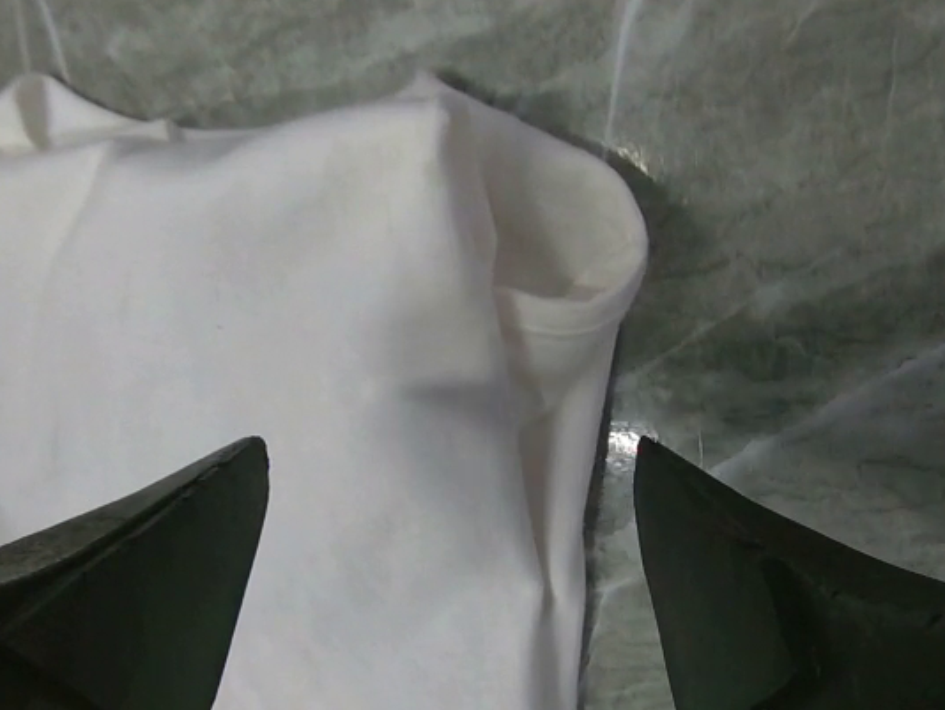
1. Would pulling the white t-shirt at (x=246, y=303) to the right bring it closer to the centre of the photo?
yes
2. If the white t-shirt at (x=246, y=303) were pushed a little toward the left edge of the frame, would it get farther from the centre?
yes
